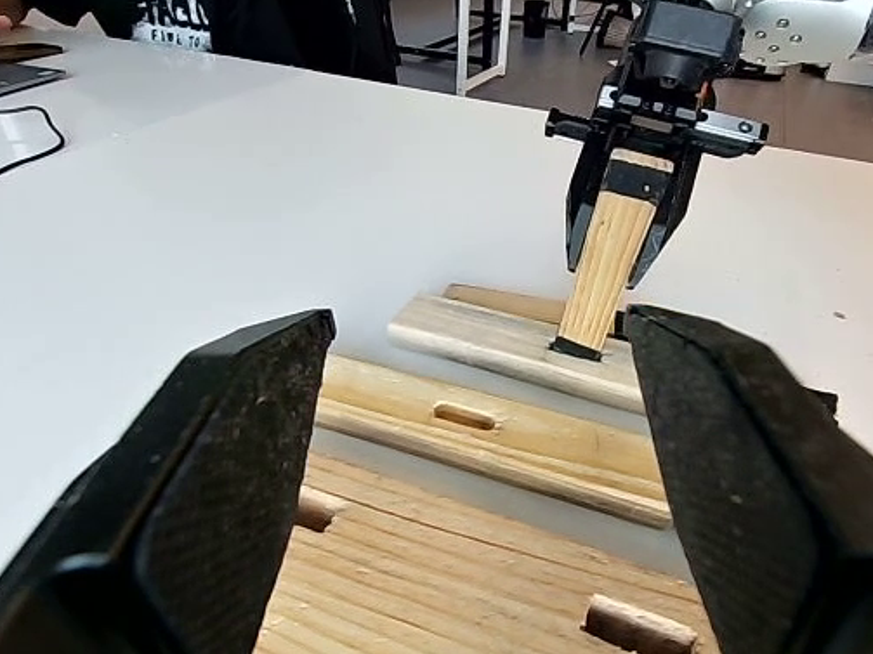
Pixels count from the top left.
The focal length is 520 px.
Can the hand, opened 1 centimetre, get around the short crossbar near (610, 257)?
[1] No
[2] Yes
-> 1
How long is it, the short crossbar near (610, 257)?
[1] 10 centimetres
[2] 6 centimetres
-> 1
Give me the range from the camera to the short crossbar near (610, 257).
[1] 25 centimetres
[2] 42 centimetres
-> 1
